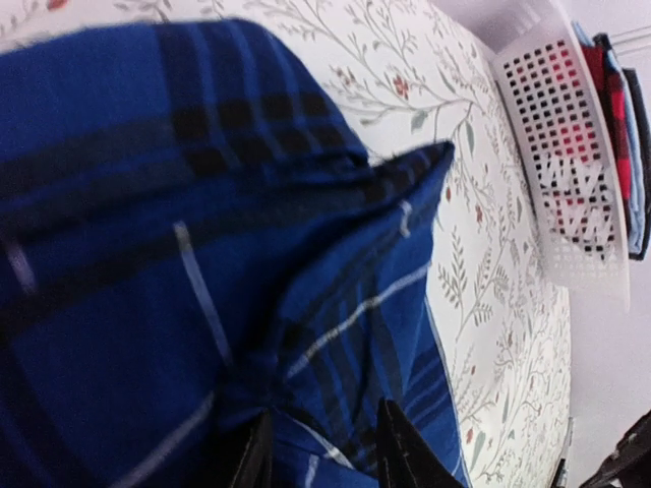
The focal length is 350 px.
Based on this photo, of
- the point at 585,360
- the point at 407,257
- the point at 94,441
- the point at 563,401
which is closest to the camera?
the point at 94,441

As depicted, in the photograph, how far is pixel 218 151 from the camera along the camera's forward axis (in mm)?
89

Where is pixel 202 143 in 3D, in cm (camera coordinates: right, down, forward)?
(-3.2, -2.5, 8.6)

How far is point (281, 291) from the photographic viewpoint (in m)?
0.099

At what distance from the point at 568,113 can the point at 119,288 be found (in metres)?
0.370

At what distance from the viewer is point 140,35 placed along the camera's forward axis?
0.245 ft

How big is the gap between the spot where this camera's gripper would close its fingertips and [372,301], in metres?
0.047

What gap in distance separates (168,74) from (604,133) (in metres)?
0.341

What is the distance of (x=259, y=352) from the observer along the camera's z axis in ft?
0.297

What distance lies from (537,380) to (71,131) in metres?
0.434

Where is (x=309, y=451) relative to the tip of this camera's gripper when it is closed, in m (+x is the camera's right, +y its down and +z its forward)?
(-0.004, 0.016, 0.003)

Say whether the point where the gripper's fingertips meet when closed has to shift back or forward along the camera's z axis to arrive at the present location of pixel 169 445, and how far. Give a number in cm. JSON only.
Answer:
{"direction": "back", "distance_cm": 2.5}

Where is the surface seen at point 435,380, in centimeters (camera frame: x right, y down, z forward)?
(5.6, 6.9, 15.4)

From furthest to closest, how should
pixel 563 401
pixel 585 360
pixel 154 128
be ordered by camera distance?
pixel 585 360 → pixel 563 401 → pixel 154 128

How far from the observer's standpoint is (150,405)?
0.222ft

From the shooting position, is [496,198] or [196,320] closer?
[196,320]

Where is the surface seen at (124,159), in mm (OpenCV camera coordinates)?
(-47, -19, 72)

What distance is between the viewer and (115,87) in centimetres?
7.0

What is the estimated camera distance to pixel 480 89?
11.09 inches

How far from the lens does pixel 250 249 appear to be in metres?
0.093

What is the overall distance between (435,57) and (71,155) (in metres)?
0.243

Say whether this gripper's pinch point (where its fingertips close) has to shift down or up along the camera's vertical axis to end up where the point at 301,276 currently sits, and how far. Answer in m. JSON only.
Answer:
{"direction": "up", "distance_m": 0.041}

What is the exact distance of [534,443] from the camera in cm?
31.6

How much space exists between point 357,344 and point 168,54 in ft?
0.360

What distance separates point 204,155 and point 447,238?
0.480 feet

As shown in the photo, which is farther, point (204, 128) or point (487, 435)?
point (487, 435)
